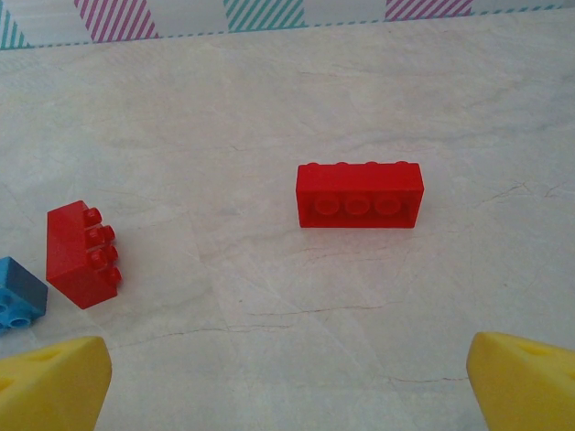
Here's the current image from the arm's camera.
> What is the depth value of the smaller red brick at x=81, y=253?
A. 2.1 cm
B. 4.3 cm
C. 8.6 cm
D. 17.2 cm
D
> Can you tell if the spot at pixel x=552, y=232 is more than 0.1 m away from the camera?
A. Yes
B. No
A
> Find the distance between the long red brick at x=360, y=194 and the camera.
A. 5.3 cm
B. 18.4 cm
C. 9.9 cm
B
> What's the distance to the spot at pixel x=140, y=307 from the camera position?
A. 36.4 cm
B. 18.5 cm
B
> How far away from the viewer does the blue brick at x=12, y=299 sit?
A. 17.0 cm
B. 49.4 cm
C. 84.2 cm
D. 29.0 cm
A
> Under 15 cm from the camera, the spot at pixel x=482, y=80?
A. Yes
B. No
B
